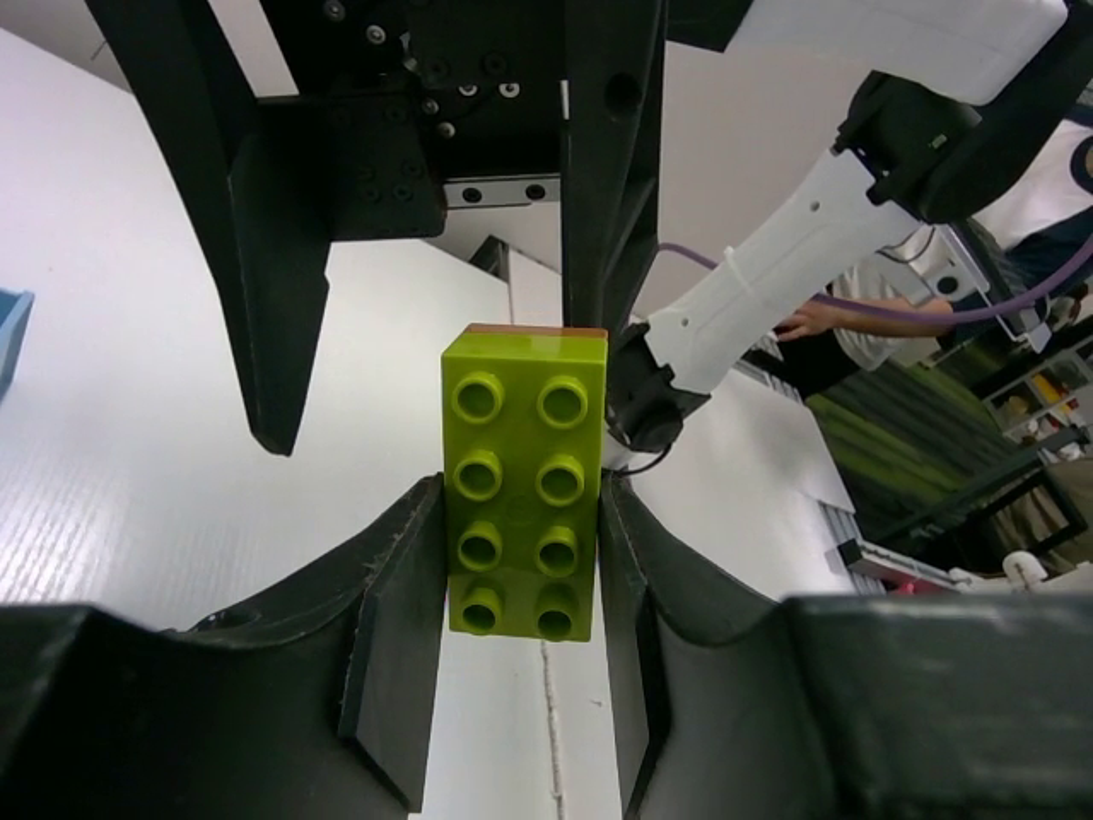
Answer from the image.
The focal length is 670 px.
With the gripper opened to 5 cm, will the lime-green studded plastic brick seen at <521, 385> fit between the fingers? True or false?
true

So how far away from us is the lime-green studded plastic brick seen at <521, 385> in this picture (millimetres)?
Around 128 mm.

